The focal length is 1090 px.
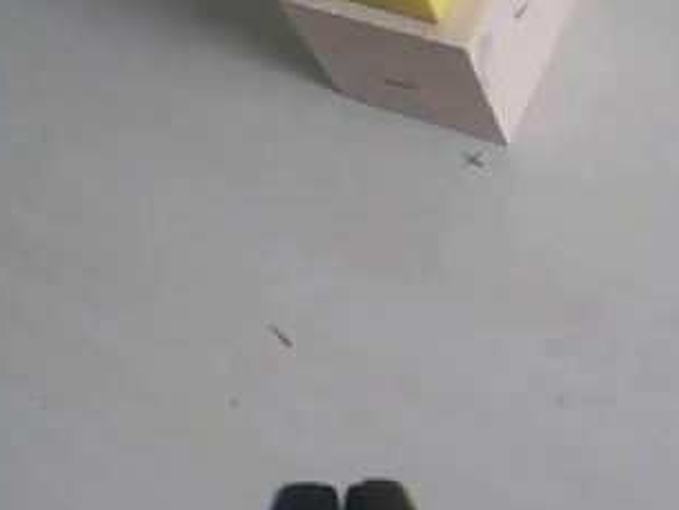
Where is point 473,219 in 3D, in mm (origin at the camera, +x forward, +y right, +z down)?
(439, 53, -14)

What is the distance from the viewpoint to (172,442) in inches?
17.77

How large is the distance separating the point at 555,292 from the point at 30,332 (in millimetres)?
235

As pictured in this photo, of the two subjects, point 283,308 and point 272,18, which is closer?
point 283,308

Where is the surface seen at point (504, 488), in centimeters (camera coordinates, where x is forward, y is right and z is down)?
(39.9, 6.0, 8.5)

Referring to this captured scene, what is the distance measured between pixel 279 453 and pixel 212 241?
0.100 meters

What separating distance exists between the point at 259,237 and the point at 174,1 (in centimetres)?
13.7

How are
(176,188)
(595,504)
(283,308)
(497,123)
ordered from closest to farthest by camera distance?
(595,504), (497,123), (283,308), (176,188)

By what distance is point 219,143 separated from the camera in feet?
1.617

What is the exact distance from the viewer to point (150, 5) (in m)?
0.533

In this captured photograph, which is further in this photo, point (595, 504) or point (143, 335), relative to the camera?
point (143, 335)

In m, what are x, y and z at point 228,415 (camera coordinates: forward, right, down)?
(0.447, -0.045, 0.065)

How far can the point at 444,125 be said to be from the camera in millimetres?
455

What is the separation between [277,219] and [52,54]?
0.530ft

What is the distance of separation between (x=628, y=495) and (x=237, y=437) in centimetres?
15.4

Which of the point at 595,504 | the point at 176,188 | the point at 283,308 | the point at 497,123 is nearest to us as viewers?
the point at 595,504

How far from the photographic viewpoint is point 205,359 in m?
0.459

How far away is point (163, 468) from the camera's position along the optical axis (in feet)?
1.472

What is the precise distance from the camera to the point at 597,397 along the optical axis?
399mm

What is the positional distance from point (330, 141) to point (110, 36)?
0.137 m

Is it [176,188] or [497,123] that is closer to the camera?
[497,123]

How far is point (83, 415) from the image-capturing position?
470 mm

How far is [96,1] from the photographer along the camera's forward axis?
546 mm
